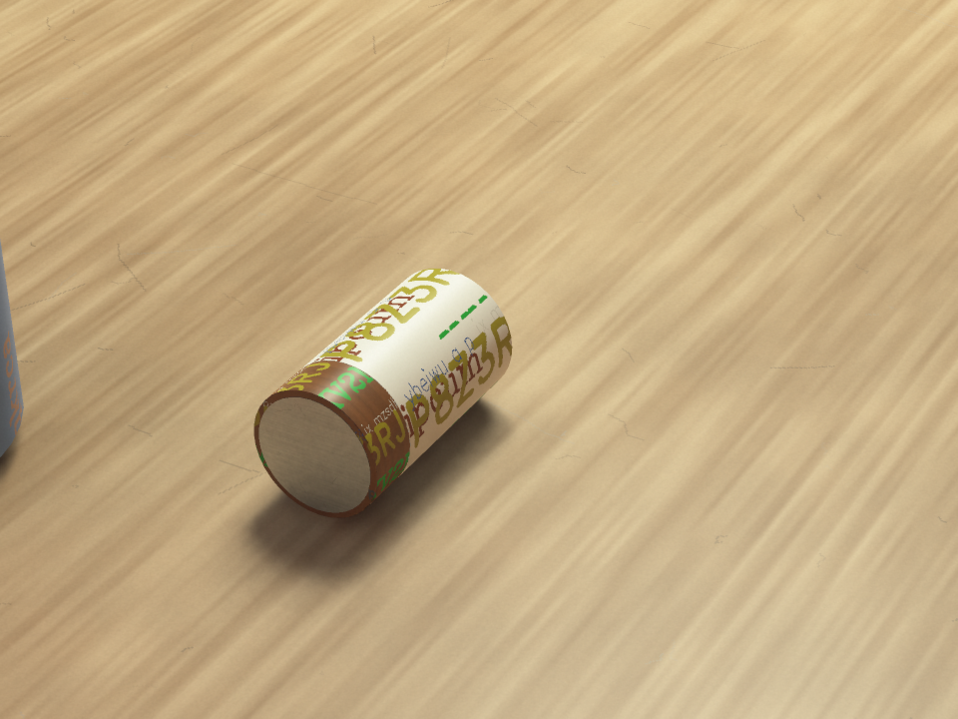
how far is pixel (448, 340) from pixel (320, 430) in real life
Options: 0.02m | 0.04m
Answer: 0.04m
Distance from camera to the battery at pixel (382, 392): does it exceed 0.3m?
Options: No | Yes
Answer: Yes
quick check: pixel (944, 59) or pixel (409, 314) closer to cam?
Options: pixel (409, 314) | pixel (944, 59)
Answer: pixel (409, 314)
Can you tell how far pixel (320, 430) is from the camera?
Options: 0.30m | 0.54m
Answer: 0.54m
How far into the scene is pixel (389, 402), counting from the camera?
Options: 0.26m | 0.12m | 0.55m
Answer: 0.55m
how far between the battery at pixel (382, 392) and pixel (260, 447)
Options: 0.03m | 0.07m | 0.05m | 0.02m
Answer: 0.03m
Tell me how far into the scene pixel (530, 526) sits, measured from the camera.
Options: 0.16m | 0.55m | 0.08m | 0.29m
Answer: 0.55m
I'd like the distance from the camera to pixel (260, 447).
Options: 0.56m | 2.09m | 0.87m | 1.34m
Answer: 0.56m
